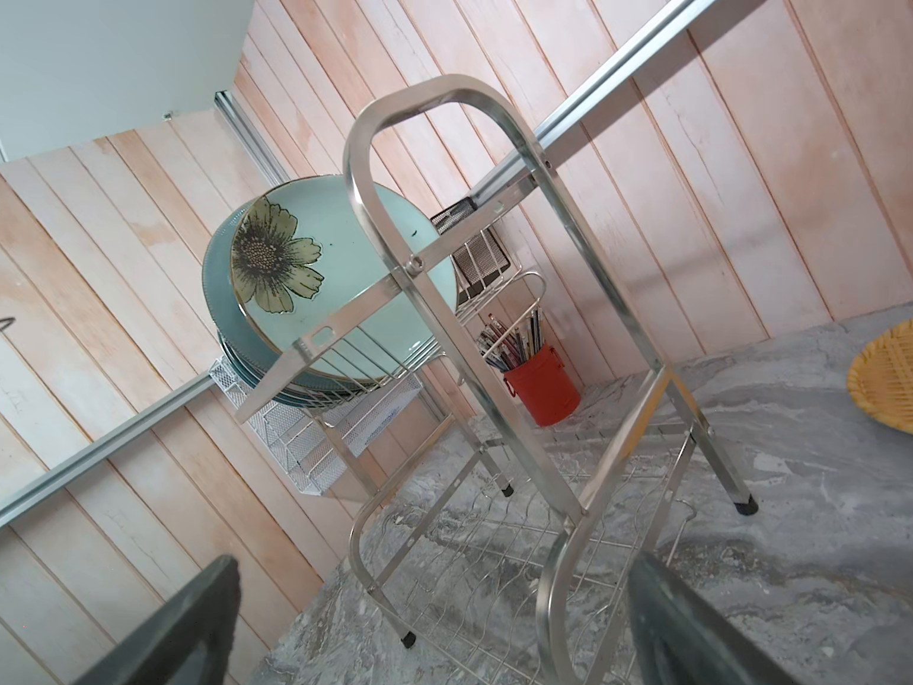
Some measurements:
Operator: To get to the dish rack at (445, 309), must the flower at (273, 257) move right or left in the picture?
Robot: right
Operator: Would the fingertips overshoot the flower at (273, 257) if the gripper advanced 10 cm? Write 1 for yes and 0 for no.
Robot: 0
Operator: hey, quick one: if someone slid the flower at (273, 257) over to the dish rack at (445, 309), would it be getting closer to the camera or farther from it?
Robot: closer
